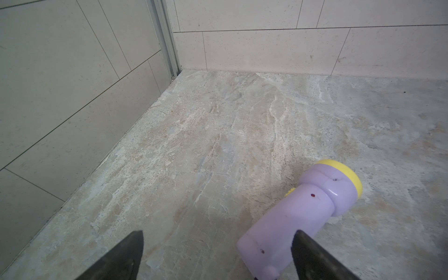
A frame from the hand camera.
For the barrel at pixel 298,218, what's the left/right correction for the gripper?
6.6 cm to the right

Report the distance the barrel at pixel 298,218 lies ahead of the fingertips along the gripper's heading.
2.8 cm

